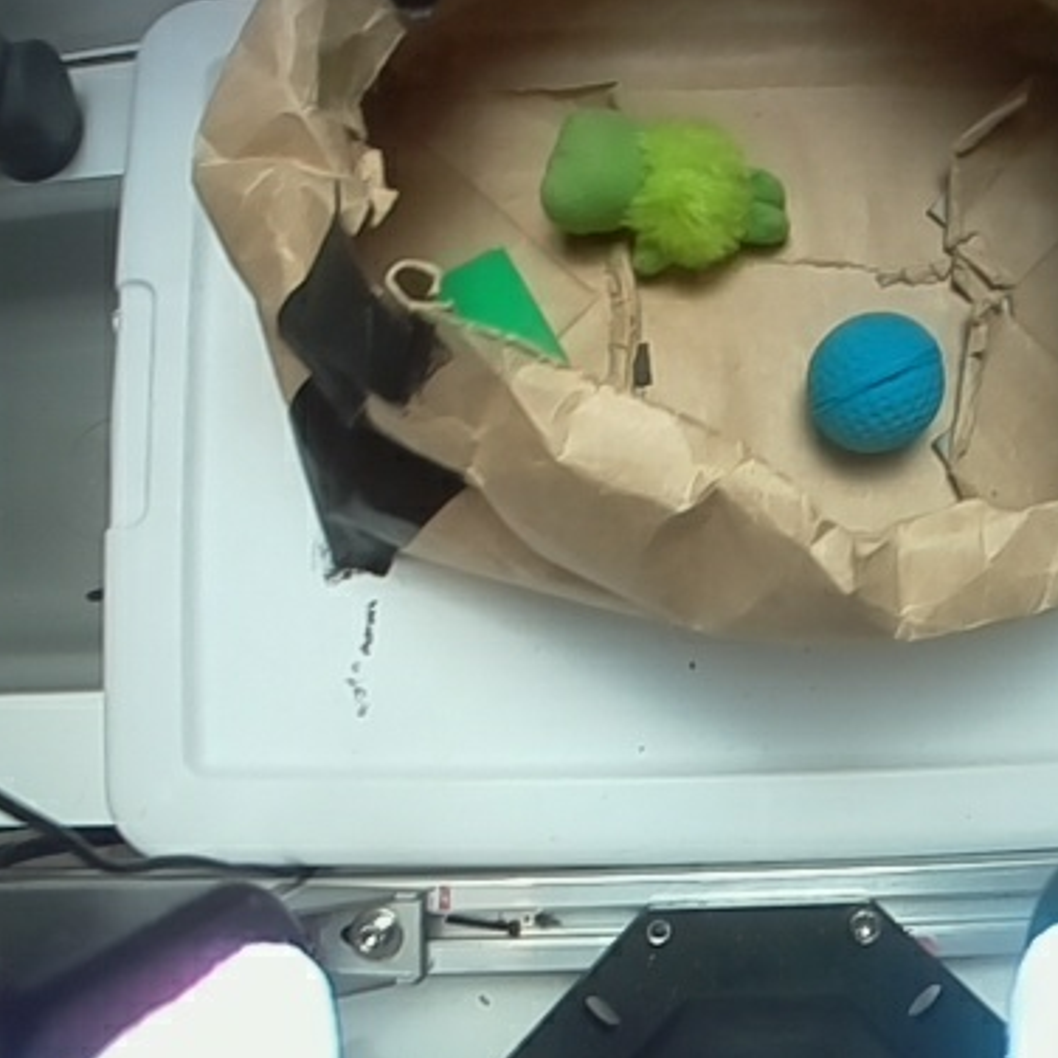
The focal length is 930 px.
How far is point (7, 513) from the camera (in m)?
0.30
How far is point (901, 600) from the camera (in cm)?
19.1
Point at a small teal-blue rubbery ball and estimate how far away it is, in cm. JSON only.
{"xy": [873, 370], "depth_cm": 25.8}
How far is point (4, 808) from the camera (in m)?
0.28
